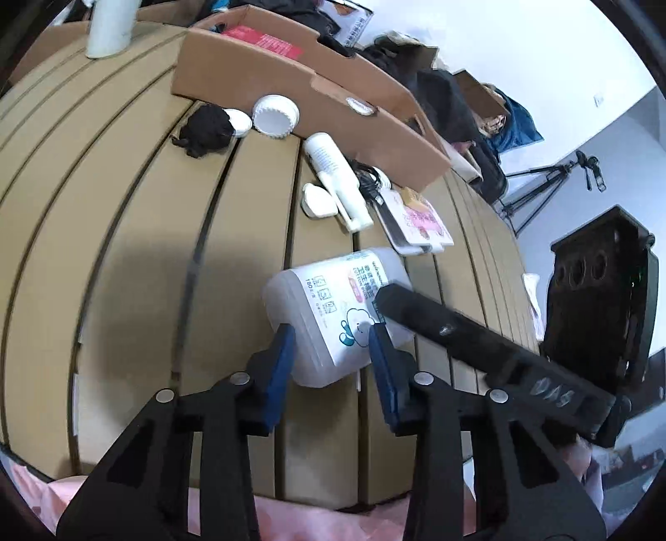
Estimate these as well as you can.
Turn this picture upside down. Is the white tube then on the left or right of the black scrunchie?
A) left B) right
A
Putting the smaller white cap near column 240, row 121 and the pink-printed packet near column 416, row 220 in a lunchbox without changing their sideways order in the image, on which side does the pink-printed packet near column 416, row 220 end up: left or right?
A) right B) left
A
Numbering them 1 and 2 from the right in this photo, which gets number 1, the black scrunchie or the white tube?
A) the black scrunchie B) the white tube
B
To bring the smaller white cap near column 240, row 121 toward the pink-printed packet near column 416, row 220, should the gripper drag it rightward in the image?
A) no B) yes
B
